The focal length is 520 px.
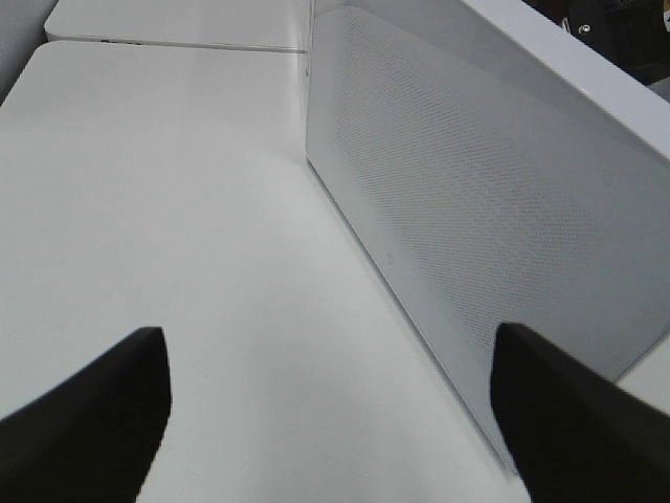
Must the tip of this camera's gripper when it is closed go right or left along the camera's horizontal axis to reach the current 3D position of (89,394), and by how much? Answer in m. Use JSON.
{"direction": "left", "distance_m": 0.041}

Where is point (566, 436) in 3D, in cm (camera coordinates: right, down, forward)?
(4.0, 3.6, 8.9)

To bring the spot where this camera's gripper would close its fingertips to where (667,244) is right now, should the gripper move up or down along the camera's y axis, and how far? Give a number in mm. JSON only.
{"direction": "up", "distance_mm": 26}

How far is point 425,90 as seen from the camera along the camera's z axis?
0.31 m

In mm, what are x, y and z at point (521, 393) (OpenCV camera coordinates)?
(38, 33, 106)

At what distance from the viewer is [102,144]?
53.0 cm

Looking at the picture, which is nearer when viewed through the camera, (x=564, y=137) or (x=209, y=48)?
(x=564, y=137)

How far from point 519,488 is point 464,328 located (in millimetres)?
105

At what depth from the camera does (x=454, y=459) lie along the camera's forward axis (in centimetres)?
34.1

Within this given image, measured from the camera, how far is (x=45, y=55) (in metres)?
0.63

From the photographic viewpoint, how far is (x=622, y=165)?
0.663 feet

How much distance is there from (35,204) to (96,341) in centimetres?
16.4

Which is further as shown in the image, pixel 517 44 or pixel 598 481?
pixel 517 44

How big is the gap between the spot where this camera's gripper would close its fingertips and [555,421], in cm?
4.9

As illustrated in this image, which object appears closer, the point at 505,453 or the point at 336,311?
the point at 505,453

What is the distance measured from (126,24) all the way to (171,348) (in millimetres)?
492

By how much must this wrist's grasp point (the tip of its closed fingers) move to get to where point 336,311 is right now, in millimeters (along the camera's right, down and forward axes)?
(3, 35, 291)

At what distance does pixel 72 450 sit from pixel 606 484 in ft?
0.26

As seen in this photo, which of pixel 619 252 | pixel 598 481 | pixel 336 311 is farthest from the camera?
pixel 336 311

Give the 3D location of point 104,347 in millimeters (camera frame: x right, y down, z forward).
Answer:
(-168, 87, 382)

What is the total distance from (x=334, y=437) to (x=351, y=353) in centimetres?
6.3

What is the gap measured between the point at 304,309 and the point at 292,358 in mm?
43

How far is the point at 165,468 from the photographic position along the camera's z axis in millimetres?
329

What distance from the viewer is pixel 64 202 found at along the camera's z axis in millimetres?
474

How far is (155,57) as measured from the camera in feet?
2.11

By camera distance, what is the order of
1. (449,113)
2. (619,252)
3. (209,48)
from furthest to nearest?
(209,48) → (449,113) → (619,252)

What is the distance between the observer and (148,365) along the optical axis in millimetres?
106
